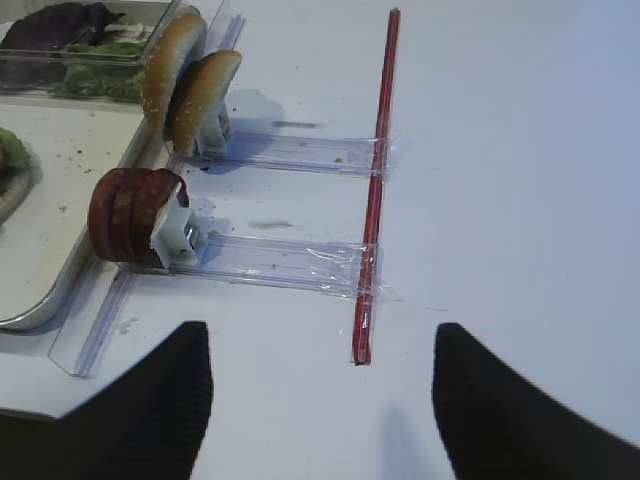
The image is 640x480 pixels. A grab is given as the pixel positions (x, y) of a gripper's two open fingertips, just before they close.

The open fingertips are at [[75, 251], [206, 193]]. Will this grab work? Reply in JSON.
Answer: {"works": true}

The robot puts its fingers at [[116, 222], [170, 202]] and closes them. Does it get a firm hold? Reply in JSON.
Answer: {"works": false, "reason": "too_narrow"}

